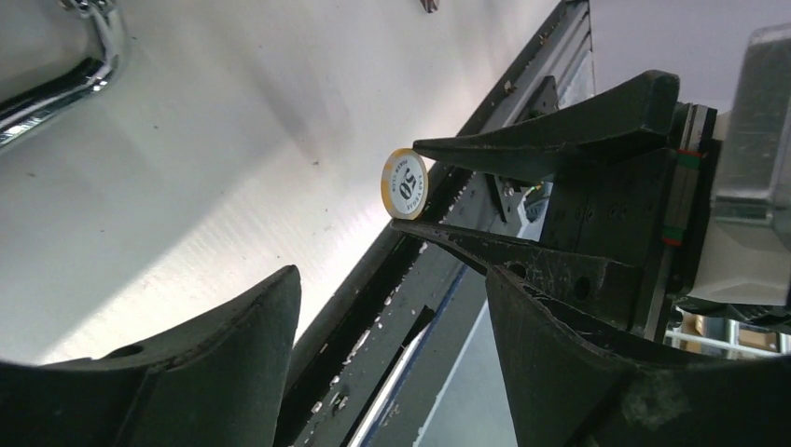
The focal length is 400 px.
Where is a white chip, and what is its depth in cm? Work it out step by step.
Position in the image: (405, 174)
Endpoints: (404, 149), (404, 218)
Apparent size = 218 - 149 = 69 px
Real size ≈ 3.7 cm
Distance = focal length × real size / apparent size = 400 × 3.7 / 69 = 21.4 cm
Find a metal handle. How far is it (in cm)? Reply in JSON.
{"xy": [45, 101], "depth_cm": 12.2}
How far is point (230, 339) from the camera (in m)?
0.084
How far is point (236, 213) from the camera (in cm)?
18.5
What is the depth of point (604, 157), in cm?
15.3
